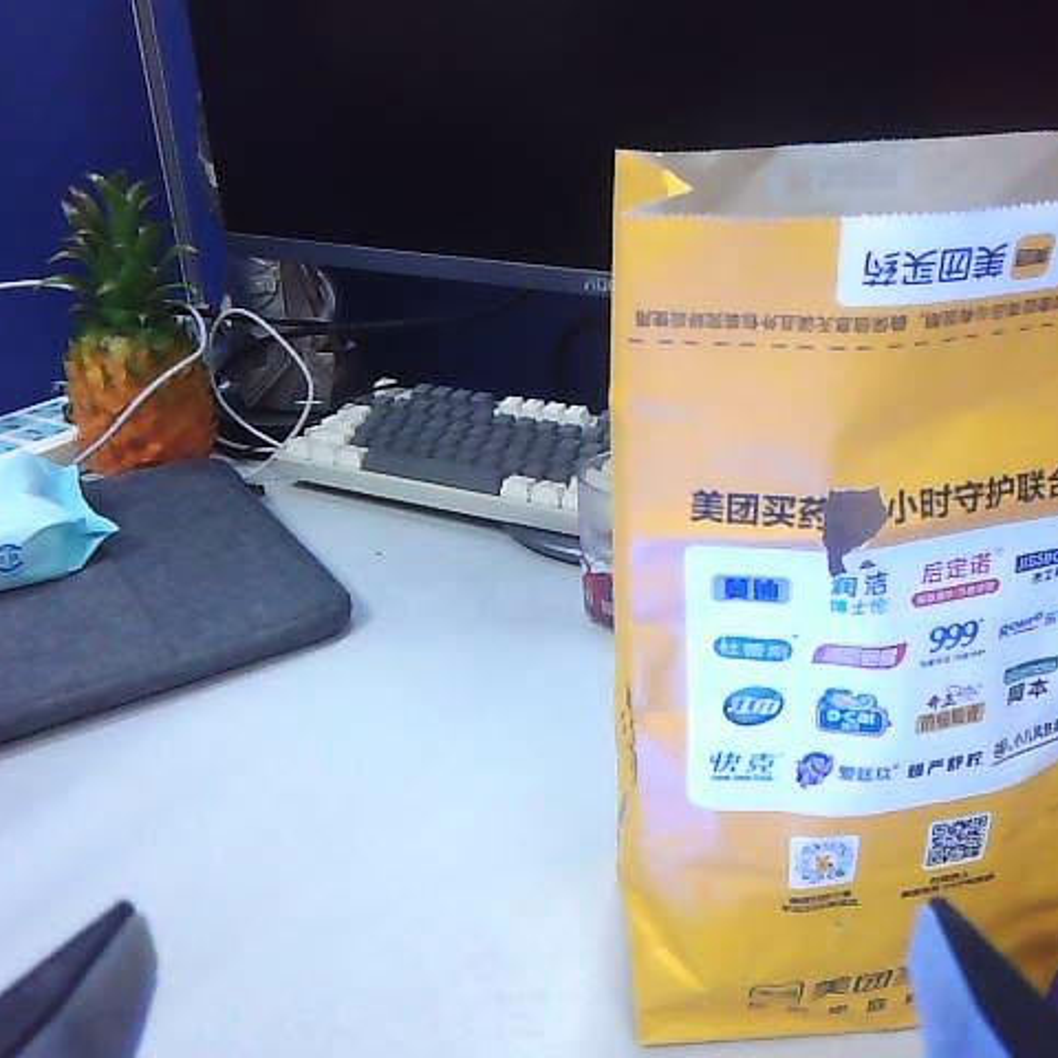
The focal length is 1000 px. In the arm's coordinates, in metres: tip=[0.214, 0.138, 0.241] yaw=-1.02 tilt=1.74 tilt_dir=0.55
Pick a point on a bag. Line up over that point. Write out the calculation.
Bag: at (911, 380)
Going straight down, the gripper lands: below the picture
Offset right in the picture ≈ 0.071 m
Offset up in the picture ≈ 0.150 m
Picture right, in the arm's axes = (cos(yaw), sin(yaw)) = (cos(-1.02), sin(-1.02)) = (0.523, -0.852)
Picture up, in the arm's axes = (-sin(yaw), cos(yaw)) = (0.852, 0.523)
Move = offset right · picture right + offset up · picture up = 0.071 · (0.523, -0.852) + 0.150 · (0.852, 0.523) = (0.165, 0.018) m
Target = tip + move = (0.214, 0.138) + (0.165, 0.018) = (0.379, 0.156) m
Length of the move = √(0.165² + 0.018²) = 0.166 m
Already lined up (within 0.02 m)? 0.166 ≥ 0.02, so no
